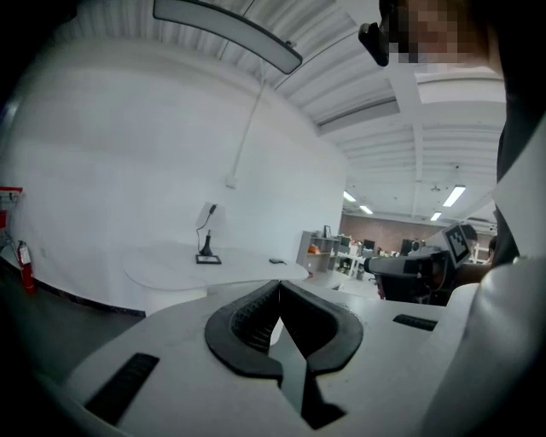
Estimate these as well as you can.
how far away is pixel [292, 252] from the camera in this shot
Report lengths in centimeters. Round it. Approx. 156cm.
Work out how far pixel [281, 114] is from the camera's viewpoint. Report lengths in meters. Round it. Approx. 1.20m.
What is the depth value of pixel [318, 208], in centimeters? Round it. Approx. 177cm.
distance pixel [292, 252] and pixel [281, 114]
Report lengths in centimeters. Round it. Approx. 162cm.
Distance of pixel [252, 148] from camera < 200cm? Yes.
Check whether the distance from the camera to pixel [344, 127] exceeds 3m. No.
